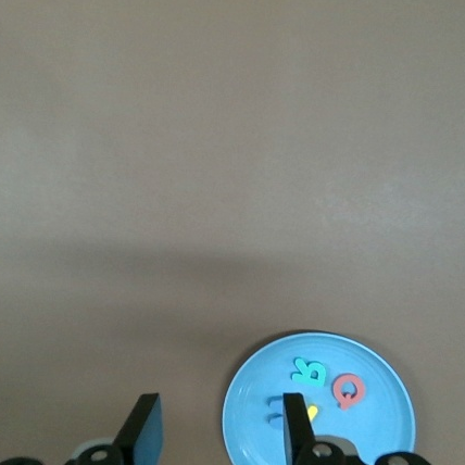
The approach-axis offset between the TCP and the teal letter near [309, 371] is 27.2 cm.
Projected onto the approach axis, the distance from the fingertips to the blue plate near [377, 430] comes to 26.1 cm.
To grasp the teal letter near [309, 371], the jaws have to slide right.
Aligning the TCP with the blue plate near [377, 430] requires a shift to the right.
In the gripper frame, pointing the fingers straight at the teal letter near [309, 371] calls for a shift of 7.7 cm to the right and 9.2 cm down.
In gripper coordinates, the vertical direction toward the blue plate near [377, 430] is down.
